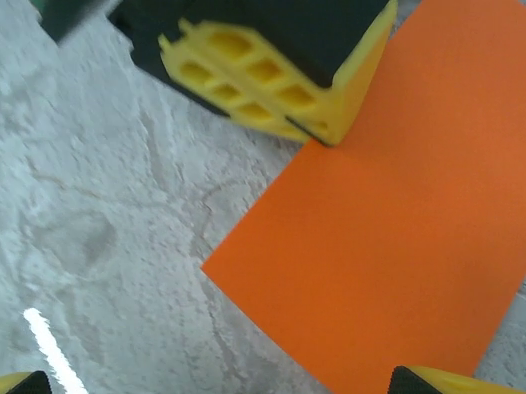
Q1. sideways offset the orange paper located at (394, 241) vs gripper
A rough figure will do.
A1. Right 7 cm.

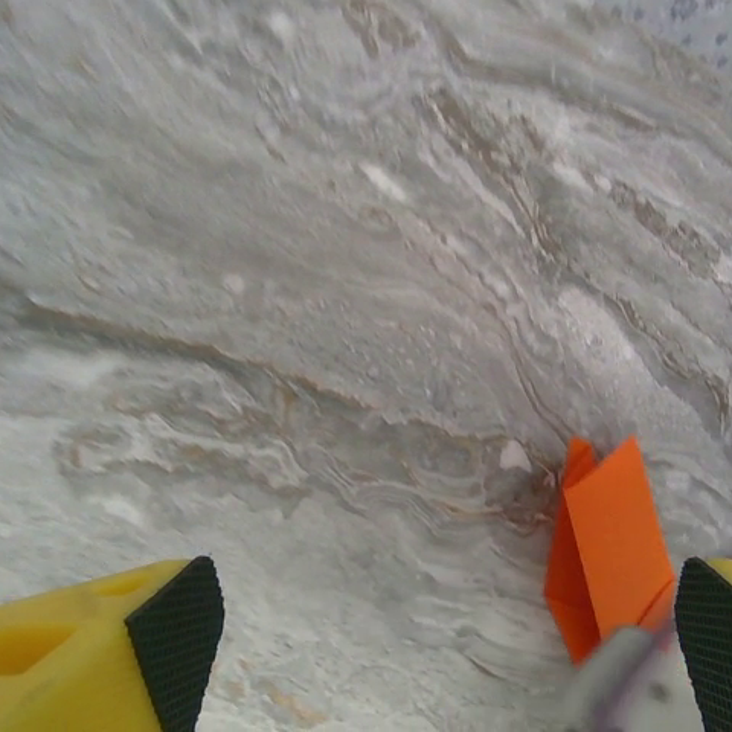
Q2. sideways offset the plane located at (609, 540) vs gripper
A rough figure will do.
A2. Right 9 cm.

